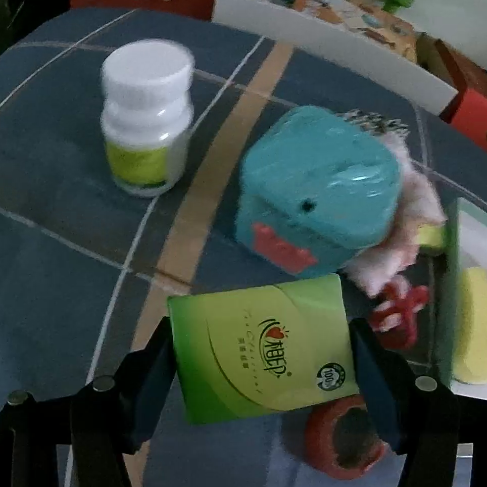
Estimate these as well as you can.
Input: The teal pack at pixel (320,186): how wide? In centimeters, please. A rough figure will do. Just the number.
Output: 8
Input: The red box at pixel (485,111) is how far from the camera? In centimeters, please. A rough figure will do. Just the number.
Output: 44
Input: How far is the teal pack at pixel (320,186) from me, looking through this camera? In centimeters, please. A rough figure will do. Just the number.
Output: 15
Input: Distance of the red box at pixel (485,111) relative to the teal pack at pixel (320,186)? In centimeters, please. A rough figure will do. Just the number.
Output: 54
